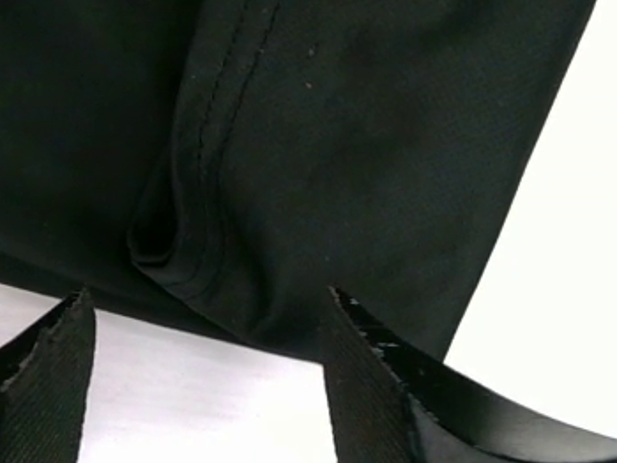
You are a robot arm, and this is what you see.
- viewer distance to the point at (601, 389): 21.1 centimeters
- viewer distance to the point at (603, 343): 20.7 centimeters
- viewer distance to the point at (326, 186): 17.5 centimeters
